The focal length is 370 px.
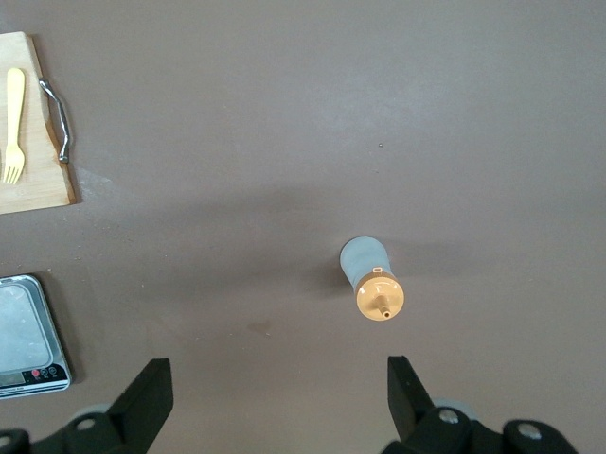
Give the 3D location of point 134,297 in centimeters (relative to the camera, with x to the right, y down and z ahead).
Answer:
(-27.3, 11.1, 58.5)

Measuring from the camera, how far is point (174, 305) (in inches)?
23.08

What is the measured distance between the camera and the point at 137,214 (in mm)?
556

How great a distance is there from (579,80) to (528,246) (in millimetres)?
238

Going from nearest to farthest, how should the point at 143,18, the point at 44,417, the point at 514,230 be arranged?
1. the point at 143,18
2. the point at 514,230
3. the point at 44,417

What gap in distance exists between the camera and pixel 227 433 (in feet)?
2.091

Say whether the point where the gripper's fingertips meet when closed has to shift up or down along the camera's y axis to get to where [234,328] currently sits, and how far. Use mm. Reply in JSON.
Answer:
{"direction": "down", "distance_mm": 103}

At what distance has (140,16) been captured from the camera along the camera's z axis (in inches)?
19.49

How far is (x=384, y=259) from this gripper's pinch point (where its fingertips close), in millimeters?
351

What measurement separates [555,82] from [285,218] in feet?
1.376

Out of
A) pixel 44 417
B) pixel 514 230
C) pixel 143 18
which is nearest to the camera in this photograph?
pixel 143 18

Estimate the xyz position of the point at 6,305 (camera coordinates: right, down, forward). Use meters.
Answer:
(-0.456, 0.118, 0.553)

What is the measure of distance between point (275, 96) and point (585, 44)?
1.385 feet

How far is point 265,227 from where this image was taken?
55.5cm

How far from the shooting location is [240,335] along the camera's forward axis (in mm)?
595

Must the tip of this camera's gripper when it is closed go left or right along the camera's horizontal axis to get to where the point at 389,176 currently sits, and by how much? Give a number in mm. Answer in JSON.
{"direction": "right", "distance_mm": 134}

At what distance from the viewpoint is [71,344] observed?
606mm

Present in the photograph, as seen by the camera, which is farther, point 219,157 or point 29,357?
point 29,357

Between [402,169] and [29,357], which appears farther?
[29,357]

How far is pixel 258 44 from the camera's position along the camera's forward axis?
0.499 meters

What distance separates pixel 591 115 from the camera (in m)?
0.506

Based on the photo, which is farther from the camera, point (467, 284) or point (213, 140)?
point (467, 284)

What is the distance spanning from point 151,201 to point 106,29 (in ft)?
0.798

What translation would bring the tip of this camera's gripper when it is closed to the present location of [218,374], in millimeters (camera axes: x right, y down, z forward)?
(-135, 185, 448)

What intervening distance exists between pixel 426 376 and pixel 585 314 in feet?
0.875

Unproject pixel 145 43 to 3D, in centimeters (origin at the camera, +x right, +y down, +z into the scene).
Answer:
(-22.1, -25.6, 50.2)

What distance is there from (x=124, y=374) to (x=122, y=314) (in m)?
0.110
